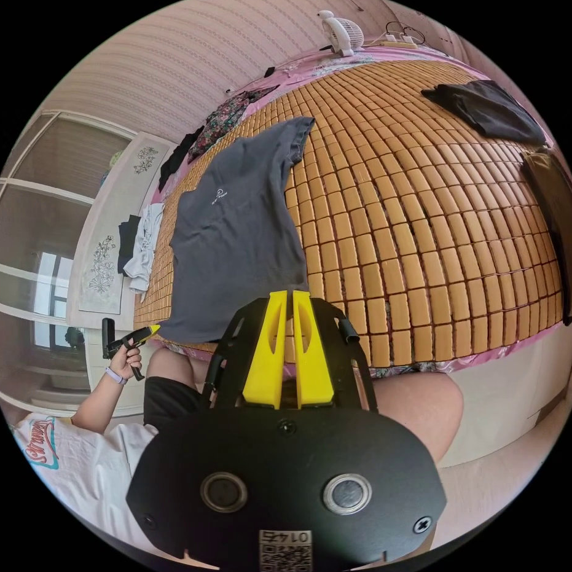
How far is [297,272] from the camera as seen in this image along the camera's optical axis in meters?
0.23

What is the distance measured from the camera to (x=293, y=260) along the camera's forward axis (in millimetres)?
240

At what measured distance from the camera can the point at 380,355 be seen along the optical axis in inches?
6.63

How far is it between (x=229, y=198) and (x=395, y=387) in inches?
19.02

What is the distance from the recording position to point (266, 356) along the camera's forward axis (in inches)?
2.81

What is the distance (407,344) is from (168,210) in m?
1.08

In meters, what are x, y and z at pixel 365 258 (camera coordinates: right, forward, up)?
(0.096, 0.194, 0.034)

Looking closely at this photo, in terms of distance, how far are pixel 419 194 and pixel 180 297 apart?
53.8cm

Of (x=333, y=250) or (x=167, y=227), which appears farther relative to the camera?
(x=167, y=227)

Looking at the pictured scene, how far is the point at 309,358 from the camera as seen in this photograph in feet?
0.23

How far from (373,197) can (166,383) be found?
659mm

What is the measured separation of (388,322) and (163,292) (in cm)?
68.4

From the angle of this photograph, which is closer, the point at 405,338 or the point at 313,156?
the point at 405,338

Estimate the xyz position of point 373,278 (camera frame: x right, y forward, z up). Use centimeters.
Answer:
(10.1, 18.5, 0.9)

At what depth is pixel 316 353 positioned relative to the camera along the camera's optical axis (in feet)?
0.24

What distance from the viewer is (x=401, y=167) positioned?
17.5 cm

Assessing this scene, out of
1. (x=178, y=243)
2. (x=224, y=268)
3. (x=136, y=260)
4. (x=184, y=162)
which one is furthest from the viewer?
(x=184, y=162)

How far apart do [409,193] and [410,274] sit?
108 mm

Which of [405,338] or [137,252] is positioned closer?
[405,338]

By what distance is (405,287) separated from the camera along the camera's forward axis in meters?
0.16

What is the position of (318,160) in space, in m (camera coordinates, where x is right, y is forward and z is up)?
(0.057, 0.255, 0.222)

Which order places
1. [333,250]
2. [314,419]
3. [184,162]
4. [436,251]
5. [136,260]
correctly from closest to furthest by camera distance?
[314,419], [436,251], [333,250], [136,260], [184,162]

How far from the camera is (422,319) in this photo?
0.485 ft
